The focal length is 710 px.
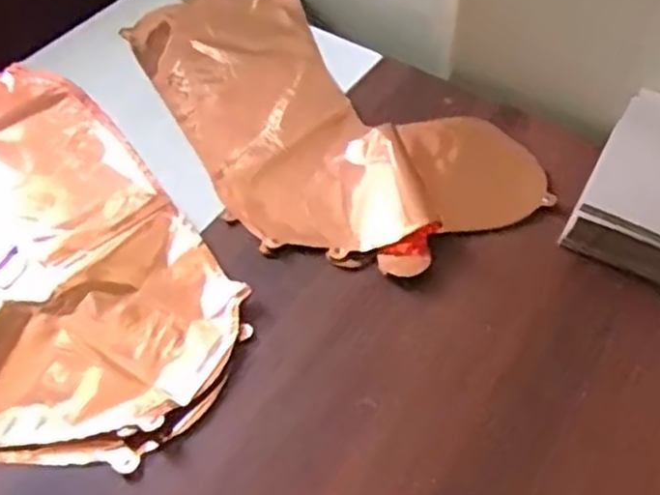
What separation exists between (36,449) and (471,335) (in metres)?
0.297

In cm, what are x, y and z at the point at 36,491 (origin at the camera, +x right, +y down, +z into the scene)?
(-17.7, 14.9, 45.3)

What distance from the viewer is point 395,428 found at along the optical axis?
467mm

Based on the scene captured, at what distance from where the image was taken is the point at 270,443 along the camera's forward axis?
0.464 m

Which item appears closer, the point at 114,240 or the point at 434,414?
the point at 434,414

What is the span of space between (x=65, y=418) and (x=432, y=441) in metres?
0.240

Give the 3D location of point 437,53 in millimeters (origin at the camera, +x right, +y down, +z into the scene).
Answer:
(106, -190, 694)

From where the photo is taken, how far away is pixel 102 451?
1.520 ft

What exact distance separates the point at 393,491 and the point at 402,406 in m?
0.057

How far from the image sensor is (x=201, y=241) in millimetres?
571

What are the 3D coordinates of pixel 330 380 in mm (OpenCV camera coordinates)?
(2, 91, 487)

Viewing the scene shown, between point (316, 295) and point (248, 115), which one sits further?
point (248, 115)

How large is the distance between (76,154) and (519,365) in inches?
16.18

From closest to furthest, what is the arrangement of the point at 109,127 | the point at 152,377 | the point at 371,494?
1. the point at 371,494
2. the point at 152,377
3. the point at 109,127

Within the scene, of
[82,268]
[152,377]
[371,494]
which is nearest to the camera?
[371,494]

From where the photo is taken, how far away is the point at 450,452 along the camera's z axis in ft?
1.509

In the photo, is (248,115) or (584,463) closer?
(584,463)

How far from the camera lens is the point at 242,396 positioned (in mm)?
486

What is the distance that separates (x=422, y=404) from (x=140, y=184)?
0.306 m

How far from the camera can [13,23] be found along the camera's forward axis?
901 mm

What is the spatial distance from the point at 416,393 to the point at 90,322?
9.23 inches

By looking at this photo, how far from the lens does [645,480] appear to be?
44.1 centimetres

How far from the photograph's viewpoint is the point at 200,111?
692 millimetres
